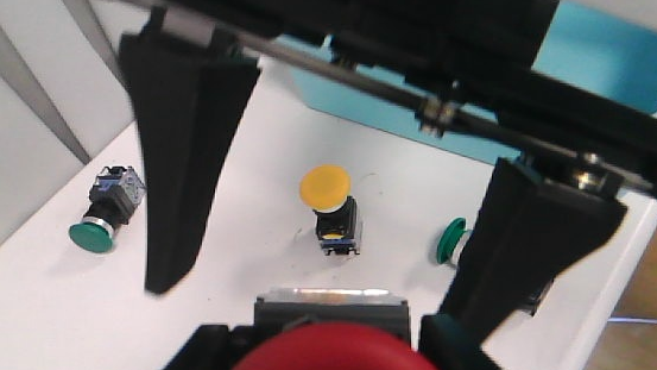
Q1. Which would be the incorrect pick if the instruction was 'take the one on the left in this view', the yellow button near (326, 185) or the green button near (86, 234)?
[a] the yellow button [b] the green button
A1. a

Q2. Would the green button near (86, 234) sit on the left once the photo is rotated through 180 degrees?
[a] no [b] yes
A2. a

